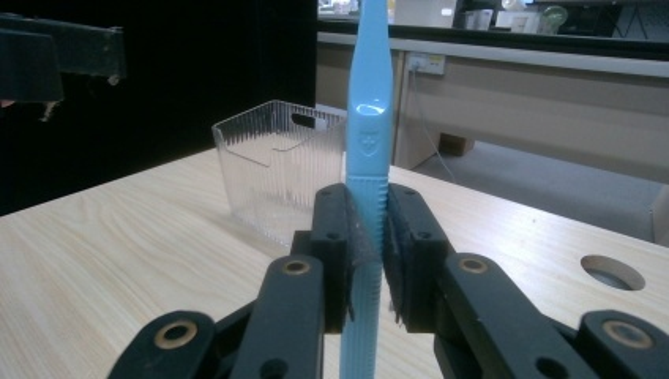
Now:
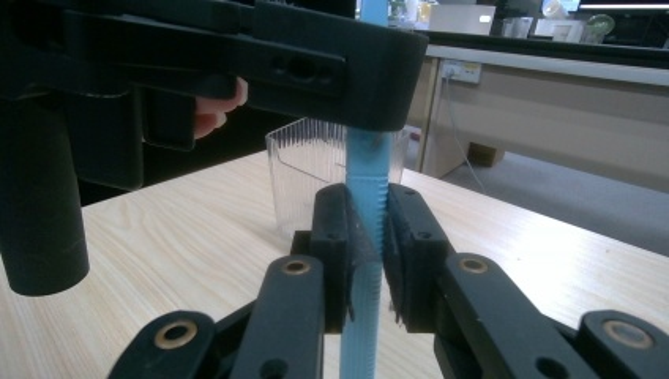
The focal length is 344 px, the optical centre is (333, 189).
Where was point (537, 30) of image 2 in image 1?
[497, 22]
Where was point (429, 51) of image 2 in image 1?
[395, 45]
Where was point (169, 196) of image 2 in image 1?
[128, 191]
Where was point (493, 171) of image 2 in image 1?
[463, 160]
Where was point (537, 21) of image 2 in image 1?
[497, 13]
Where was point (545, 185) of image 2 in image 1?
[512, 171]
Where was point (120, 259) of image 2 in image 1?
[76, 250]
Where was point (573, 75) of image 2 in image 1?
[530, 64]
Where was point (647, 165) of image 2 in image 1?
[599, 147]
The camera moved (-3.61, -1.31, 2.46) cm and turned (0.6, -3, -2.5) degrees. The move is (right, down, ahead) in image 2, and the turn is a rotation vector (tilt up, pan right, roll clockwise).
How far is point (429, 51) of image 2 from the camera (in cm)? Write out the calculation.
Match in image 1: (395, 45)
Lens distortion: small
Without the rotation = (395, 45) rotated by (-0.6, 3, 2.5) degrees = (420, 51)
Shift in x = 420 − 429 = -9 px, too small to triangulate
Depth ≈ 148.1 cm
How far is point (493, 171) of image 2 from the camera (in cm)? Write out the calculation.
Match in image 1: (463, 160)
Lens distortion: small
Without the rotation = (463, 160) rotated by (-0.6, 3, 2.5) degrees = (485, 169)
Shift in x = 485 − 493 = -8 px, too small to triangulate
Depth ≈ 209.3 cm
